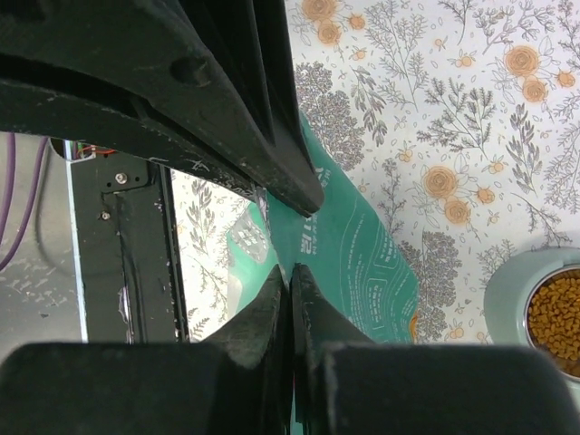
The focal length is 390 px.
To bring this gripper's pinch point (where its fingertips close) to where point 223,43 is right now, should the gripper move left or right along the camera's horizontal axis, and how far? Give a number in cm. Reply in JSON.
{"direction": "left", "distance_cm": 2.0}

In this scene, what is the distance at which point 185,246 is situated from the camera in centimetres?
50.4

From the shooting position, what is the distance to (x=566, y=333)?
415mm

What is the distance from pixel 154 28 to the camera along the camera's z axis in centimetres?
6.9

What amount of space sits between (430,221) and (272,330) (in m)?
0.425

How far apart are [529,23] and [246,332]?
57.2 centimetres

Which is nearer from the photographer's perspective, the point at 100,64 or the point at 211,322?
the point at 100,64

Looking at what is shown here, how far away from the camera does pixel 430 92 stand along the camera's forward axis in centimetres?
48.8

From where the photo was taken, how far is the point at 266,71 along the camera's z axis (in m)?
0.137

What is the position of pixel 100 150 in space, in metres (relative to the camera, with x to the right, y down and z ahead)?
(-0.251, -0.088, 0.520)

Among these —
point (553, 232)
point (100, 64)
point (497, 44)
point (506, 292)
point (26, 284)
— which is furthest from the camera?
point (26, 284)

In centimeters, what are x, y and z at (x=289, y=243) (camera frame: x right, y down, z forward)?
(0.0, 1.0, 14.6)

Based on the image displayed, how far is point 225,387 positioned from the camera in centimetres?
3.5

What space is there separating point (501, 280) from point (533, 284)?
38 mm

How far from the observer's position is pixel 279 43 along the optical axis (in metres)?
0.134

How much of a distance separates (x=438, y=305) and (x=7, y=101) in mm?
465

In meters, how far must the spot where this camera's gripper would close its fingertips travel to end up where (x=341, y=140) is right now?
0.371

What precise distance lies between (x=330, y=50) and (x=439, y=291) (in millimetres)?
333

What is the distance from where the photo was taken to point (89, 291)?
50.9cm

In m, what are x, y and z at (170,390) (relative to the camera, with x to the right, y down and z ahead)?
(-0.010, 0.014, 0.031)

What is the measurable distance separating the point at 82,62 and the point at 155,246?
0.464 m

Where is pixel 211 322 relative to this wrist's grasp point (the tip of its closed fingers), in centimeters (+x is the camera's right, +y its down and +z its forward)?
(-9.9, 11.1, 34.0)

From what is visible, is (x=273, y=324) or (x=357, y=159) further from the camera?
(x=357, y=159)

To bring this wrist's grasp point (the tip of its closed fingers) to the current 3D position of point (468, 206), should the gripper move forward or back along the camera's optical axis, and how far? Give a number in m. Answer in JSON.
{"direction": "forward", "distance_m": 0.319}

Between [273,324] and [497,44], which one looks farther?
[497,44]

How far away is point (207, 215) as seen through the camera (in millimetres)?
505

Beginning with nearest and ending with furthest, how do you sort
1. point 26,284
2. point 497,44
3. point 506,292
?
point 506,292, point 497,44, point 26,284
